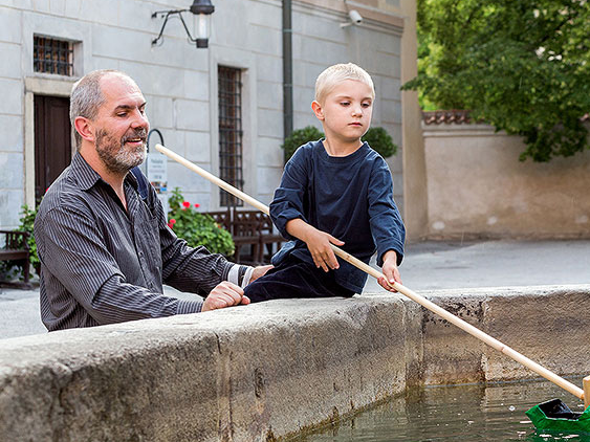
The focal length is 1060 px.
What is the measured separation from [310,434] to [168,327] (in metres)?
0.72

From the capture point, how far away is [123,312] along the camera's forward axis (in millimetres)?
3278

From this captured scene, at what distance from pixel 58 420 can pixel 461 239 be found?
21370 millimetres

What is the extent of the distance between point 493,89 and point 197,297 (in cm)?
1179

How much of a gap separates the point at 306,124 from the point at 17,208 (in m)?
6.68

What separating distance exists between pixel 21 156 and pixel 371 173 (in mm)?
10175

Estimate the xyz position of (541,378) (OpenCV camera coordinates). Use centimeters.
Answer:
(108, 69, 462)

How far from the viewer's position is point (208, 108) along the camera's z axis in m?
16.5

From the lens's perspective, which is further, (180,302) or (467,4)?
(467,4)

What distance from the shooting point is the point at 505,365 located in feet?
15.0

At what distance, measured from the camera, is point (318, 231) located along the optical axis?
3.82m

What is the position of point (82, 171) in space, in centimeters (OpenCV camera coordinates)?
(-70, -16, 352)

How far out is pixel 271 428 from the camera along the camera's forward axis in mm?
3239

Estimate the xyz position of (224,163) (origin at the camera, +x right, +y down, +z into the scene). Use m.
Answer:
(-1.14, -0.93, 17.20)

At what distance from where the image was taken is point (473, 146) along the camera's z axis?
23.9 meters

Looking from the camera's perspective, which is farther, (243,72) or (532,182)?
(532,182)

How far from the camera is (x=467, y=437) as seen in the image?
135 inches

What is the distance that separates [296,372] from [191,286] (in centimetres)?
88

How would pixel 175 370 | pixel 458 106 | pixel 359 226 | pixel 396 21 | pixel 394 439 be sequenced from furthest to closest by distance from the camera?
pixel 458 106, pixel 396 21, pixel 359 226, pixel 394 439, pixel 175 370

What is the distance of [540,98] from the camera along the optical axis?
65.6 feet

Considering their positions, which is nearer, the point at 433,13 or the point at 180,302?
the point at 180,302

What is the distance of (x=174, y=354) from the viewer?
2783 mm

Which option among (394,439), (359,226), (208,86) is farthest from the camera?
(208,86)
